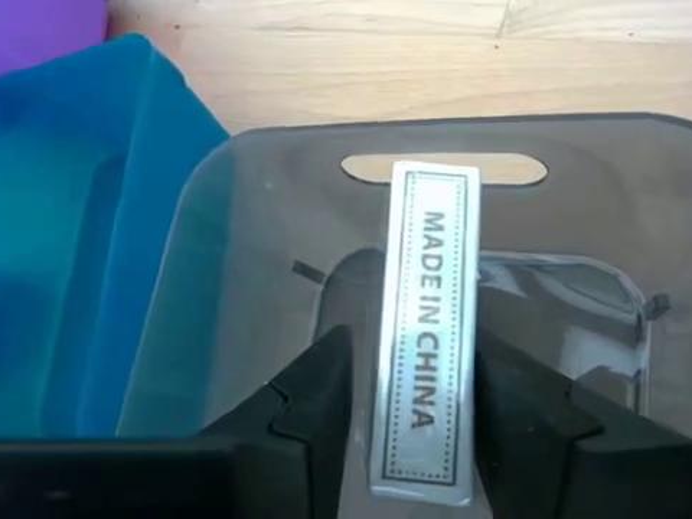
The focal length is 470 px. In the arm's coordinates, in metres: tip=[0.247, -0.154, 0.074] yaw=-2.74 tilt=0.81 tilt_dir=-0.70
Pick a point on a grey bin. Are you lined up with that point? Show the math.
Grey bin: pixel (528, 225)
Where the gripper would land if lowered straight down: (468, 371)
Error right in the picture ~ 0.028 m
Error up in the picture ~ 0.043 m
Picture right, in the arm's axes = (cos(yaw), sin(yaw)) = (cos(-2.74), sin(-2.74)) = (-0.920, -0.391)
Picture up, in the arm's axes = (-sin(yaw), cos(yaw)) = (0.391, -0.920)
Move = error right * picture right + error up * picture up = 0.028 * (-0.920, -0.391) + 0.043 * (0.391, -0.920) = (-0.009, -0.051) m
New position = tip + move = (0.247, -0.154) + (-0.009, -0.051) = (0.238, -0.205) m
Distance to move = sqrt((-0.009)**2 + (-0.051)**2) = 0.052 m
Lined up (within 0.02 m)? 0.052 >= 0.02, so no
